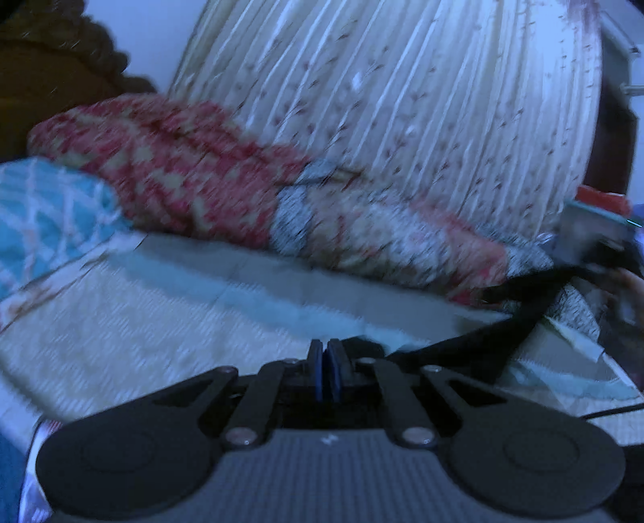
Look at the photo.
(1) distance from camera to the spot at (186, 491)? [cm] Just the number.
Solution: 3.9
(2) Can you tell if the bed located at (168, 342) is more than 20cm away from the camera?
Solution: Yep
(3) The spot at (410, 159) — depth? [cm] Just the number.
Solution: 116.7
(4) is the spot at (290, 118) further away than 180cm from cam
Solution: Nope
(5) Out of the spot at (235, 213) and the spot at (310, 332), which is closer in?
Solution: spot at (310, 332)
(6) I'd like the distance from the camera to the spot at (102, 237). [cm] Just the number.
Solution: 44.1
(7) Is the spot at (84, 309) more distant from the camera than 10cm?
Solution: Yep
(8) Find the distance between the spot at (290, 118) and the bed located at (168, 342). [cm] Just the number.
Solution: 104.0
